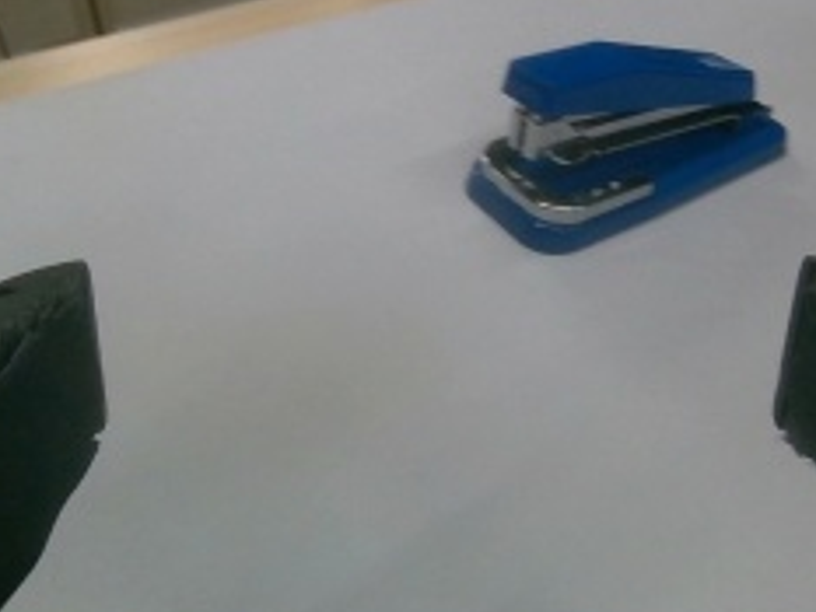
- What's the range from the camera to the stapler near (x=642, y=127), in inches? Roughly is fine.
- That's 11 in.
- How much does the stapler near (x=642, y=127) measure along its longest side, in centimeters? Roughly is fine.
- My estimate is 11 cm.
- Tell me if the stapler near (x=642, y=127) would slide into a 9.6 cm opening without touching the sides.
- yes
